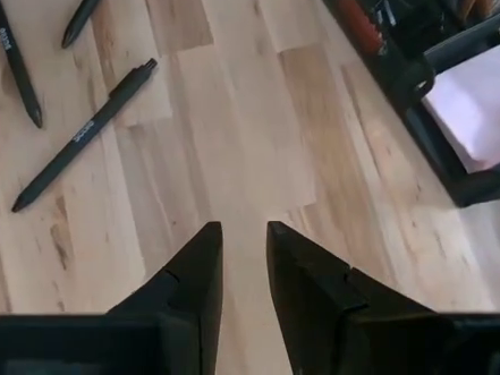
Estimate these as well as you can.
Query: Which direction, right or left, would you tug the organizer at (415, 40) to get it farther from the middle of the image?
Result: Right.
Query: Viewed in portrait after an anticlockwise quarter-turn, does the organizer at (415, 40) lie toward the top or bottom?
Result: Top.
